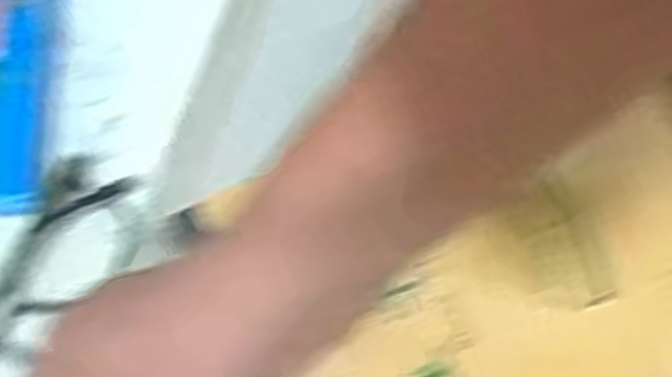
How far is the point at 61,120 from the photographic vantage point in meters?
0.49

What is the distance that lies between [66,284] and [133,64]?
99mm

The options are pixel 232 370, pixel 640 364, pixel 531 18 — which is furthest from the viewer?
pixel 640 364

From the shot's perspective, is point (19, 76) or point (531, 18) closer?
point (531, 18)

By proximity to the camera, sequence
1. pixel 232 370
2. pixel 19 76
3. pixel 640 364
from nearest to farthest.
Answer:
pixel 232 370 < pixel 640 364 < pixel 19 76

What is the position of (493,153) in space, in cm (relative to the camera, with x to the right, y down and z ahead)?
(4.0, -0.9, 31.7)

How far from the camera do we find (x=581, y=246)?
0.45 m

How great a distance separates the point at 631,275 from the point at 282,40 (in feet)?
0.56

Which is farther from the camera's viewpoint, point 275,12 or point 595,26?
point 275,12

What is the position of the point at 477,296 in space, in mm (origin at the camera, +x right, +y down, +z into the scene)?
(50, 38, 445)

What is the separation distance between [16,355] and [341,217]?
194 millimetres

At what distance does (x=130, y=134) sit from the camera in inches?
19.65

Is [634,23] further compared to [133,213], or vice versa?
[133,213]

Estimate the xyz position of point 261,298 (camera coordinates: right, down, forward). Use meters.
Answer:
(-0.020, 0.030, 0.333)

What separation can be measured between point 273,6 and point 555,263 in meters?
0.17

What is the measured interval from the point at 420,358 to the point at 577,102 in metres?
0.15

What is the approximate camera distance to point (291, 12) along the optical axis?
20.54 inches

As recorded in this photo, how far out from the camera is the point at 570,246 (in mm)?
451

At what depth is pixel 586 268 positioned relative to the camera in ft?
1.48

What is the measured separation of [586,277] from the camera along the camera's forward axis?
449 mm

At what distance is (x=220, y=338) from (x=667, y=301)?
0.611ft

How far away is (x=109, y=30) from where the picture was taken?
51.5 centimetres

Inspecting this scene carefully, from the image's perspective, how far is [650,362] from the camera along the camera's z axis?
0.44 meters
